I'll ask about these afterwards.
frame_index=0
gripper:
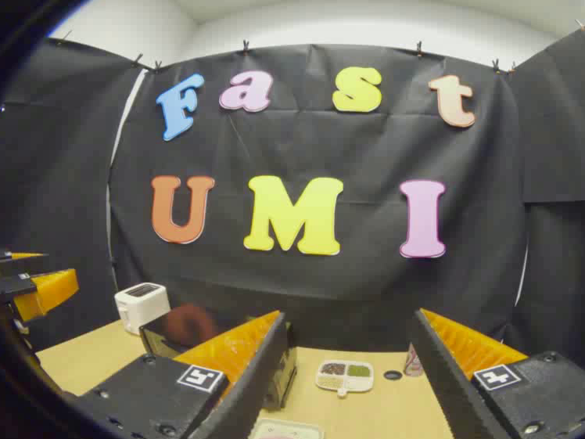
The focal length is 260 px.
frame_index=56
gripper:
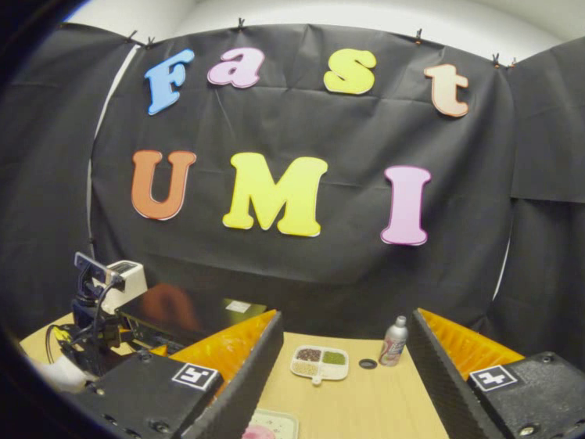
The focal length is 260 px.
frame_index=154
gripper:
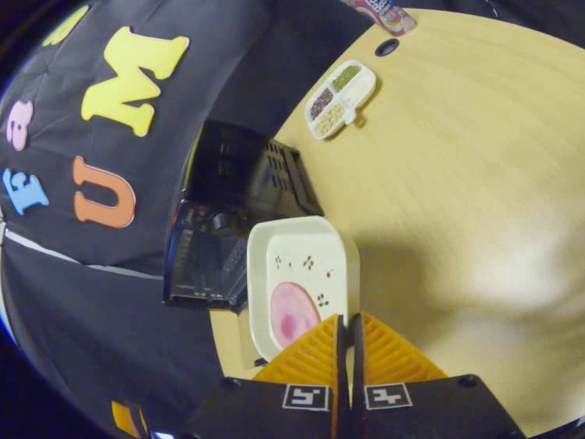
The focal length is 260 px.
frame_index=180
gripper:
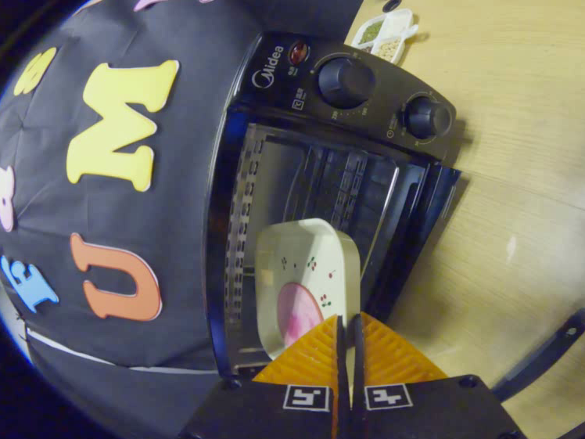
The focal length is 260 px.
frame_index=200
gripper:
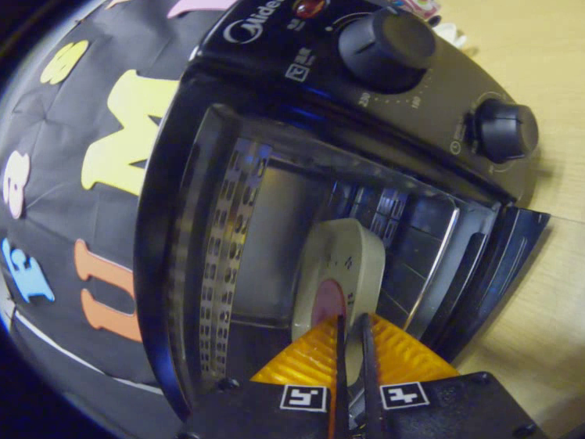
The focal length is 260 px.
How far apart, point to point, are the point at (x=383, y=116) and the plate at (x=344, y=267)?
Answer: 4.5 inches or so.
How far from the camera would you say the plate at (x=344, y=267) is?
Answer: Around 6.2 inches.
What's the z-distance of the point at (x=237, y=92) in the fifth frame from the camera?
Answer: It's 2.8 inches away.
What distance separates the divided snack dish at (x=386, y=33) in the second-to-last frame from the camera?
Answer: 10.1 inches or so.
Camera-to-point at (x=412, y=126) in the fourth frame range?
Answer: I'd say 6.1 inches.
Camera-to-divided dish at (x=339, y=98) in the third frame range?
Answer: Looks like 14.0 inches.
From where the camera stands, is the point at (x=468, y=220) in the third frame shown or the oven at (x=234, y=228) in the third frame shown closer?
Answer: I'd say the point at (x=468, y=220) in the third frame shown.
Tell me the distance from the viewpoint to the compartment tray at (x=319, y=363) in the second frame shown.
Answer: The depth is 22.3 inches.
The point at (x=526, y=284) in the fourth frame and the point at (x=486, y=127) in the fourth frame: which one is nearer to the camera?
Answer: Should be the point at (x=526, y=284) in the fourth frame.
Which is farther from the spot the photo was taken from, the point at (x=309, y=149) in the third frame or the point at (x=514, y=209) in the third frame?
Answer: The point at (x=309, y=149) in the third frame.
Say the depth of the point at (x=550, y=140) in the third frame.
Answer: I'd say 4.3 inches.
